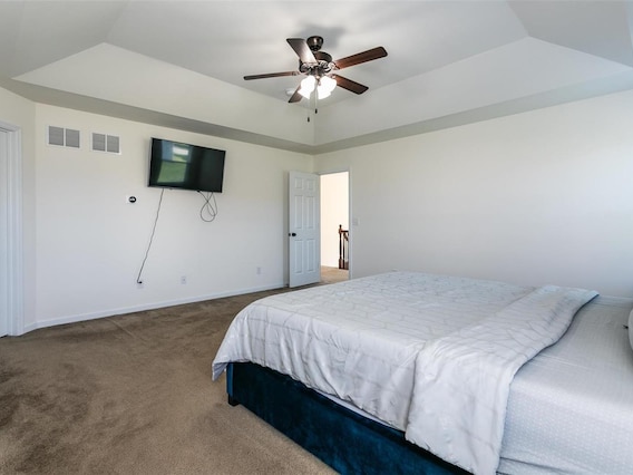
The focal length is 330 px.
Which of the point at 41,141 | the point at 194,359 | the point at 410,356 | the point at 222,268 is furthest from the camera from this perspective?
the point at 222,268

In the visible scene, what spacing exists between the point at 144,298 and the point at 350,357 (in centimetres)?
363

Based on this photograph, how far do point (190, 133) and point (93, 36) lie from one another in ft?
5.59

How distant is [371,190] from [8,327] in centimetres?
472

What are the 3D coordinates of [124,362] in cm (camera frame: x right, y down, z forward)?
(-154, 101, 261)

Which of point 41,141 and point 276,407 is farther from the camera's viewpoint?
point 41,141

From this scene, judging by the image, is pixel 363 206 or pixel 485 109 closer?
pixel 485 109

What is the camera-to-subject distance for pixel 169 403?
2050 millimetres

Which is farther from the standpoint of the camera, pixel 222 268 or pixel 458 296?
pixel 222 268

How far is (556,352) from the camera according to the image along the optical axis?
4.24ft

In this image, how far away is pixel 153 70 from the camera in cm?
358

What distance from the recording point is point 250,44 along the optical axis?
10.5ft

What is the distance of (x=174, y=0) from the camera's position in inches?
100

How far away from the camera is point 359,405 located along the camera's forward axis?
1376 millimetres

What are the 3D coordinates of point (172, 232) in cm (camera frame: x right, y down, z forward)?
(-195, -7, 442)

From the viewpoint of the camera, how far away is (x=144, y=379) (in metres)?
2.34

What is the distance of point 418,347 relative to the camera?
129 centimetres

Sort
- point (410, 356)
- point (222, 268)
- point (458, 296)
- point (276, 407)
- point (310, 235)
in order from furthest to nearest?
point (310, 235), point (222, 268), point (458, 296), point (276, 407), point (410, 356)

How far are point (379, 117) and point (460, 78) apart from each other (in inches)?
42.3

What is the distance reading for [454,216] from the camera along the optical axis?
446 centimetres

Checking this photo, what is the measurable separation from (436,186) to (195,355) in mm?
3615

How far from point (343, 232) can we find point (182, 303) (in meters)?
4.74

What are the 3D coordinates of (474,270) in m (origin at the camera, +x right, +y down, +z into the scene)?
(1.98, 0.41, 4.31)
